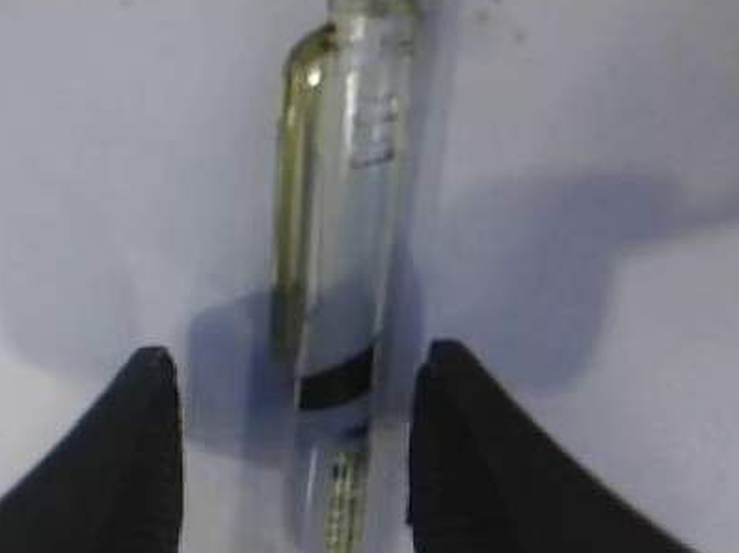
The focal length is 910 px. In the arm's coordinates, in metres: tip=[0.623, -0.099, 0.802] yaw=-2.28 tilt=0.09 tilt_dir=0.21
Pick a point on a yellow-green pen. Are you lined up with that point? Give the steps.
Yellow-green pen: pixel (341, 326)
Going straight down, the gripper lands at: (288, 370)
Error right in the picture ~ 0.006 m
Error up in the picture ~ 0.009 m
Picture right, in the arm's axes = (cos(yaw), sin(yaw)) = (cos(-2.28), sin(-2.28)) = (-0.651, -0.759)
Picture up, in the arm's axes = (-sin(yaw), cos(yaw)) = (0.759, -0.651)
Move = error right * picture right + error up * picture up = 0.006 * (-0.651, -0.759) + 0.009 * (0.759, -0.651) = (0.003, -0.010) m
New position = tip + move = (0.623, -0.099) + (0.003, -0.010) = (0.626, -0.109) m
Length of the move = sqrt(0.003**2 + (-0.010)**2) = 0.010 m
Lined up (within 0.02 m)? 0.010 < 0.02, so yes
